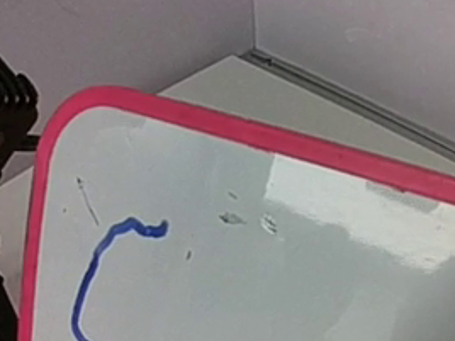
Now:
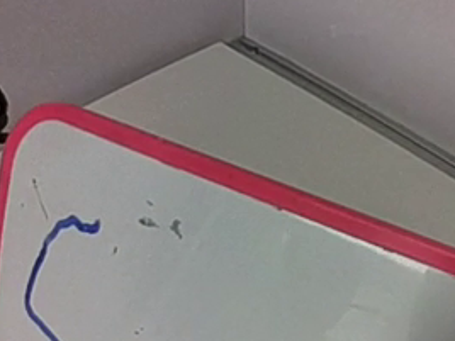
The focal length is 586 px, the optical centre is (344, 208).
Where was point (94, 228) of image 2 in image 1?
[159, 230]
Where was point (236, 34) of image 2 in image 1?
[247, 47]
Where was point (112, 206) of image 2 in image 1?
[182, 202]
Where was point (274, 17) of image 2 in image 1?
[286, 27]
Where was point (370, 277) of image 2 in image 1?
out of view
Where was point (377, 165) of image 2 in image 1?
hidden
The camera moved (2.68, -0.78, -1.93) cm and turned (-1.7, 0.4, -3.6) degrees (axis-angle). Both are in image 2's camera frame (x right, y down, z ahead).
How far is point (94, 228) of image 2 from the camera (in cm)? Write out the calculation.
Same point in image 1: (159, 230)
Lens distortion: too large to triangulate
Estimated depth ≈ 16.8 cm
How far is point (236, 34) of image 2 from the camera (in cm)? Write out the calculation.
Same point in image 1: (247, 47)
Lens distortion: too large to triangulate
Estimated depth ≈ 75.1 cm
